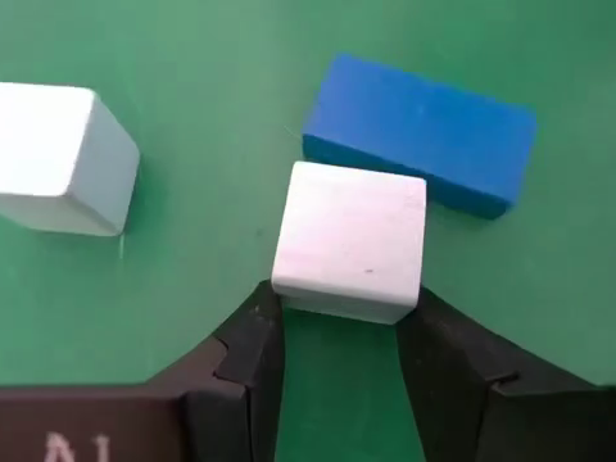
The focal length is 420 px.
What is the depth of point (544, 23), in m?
0.140
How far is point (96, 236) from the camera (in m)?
0.121
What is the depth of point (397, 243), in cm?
9.0
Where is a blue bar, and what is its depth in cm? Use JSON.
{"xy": [419, 132], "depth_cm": 11.2}
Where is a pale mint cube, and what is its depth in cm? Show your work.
Location: (350, 240)
Endpoints: (340, 314), (361, 170)
Span in pixels = √((361 − 340)² + (314 − 170)²) = 146 px
Actual span ≈ 3.4 cm
Depth = focal length × actual span ÷ span in pixels = 420 × 3.4 ÷ 146 = 9.8 cm
